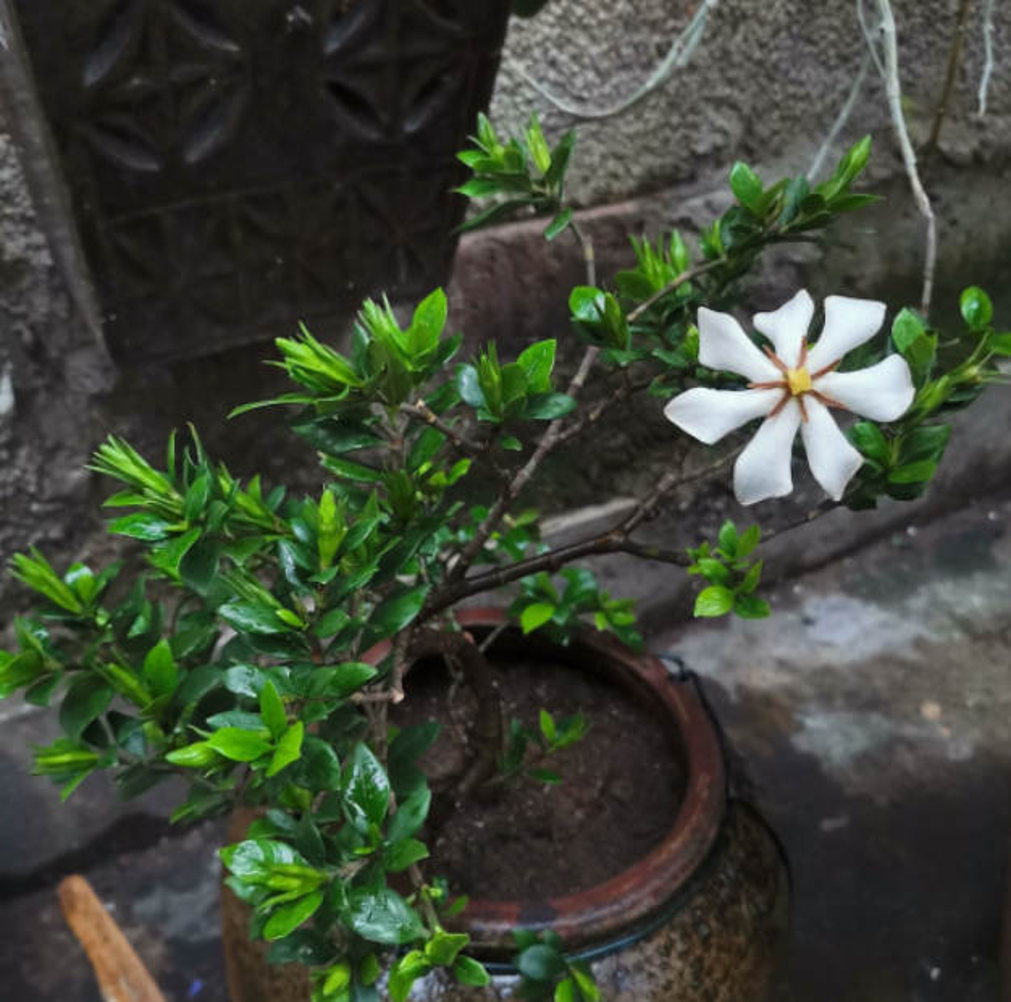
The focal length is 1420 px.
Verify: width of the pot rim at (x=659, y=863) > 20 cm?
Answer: no
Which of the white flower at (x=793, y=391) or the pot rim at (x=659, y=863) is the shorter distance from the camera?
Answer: the white flower
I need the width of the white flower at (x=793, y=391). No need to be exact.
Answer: 6 cm
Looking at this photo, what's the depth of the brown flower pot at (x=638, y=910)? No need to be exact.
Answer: 46 cm
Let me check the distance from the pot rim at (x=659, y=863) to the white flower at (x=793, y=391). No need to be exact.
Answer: 18 cm
